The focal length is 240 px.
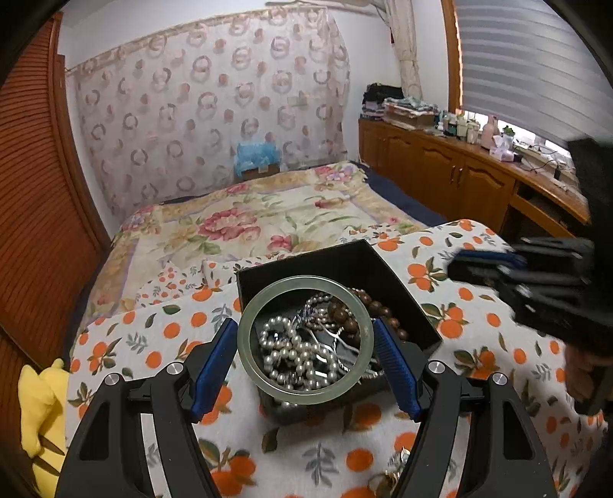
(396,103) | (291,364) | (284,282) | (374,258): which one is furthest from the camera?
(396,103)

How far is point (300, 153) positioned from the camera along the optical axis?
1.88m

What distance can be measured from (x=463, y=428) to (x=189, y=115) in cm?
207.6

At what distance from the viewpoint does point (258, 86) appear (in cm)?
146.1

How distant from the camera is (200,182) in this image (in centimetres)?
176.8

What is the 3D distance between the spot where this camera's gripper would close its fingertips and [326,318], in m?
0.08

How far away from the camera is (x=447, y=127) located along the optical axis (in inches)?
51.44

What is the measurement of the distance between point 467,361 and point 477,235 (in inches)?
9.43

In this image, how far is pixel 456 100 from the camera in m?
1.23

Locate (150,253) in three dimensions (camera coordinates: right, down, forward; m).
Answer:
(-0.639, -0.029, 0.818)

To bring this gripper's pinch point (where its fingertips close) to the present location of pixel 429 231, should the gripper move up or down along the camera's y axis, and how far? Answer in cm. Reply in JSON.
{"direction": "up", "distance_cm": 7.9}

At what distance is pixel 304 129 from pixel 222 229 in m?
1.35

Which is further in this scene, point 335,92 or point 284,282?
point 335,92

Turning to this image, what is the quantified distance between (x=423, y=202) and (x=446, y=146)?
0.47 metres

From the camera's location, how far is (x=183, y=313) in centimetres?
23.9

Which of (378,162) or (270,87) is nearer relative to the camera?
(270,87)

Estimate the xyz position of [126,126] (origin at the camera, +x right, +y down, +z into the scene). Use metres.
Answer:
(-1.405, -1.054, 1.207)

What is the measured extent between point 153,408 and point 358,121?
7.761 feet

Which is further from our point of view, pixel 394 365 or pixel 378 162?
pixel 378 162

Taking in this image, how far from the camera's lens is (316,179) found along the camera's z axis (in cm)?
124.4

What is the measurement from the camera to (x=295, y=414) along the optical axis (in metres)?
0.13

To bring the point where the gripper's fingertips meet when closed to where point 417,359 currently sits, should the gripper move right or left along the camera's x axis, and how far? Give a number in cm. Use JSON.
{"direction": "right", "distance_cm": 4.4}

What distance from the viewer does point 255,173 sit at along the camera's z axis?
5.562 feet

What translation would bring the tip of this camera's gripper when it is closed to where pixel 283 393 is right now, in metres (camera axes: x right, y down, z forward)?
(-0.011, 0.031, -0.027)

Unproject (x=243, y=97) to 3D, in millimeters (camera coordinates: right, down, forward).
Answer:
(-494, -1284, 1486)

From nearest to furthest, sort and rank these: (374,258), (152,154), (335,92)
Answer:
(374,258)
(152,154)
(335,92)

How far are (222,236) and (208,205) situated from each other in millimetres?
341
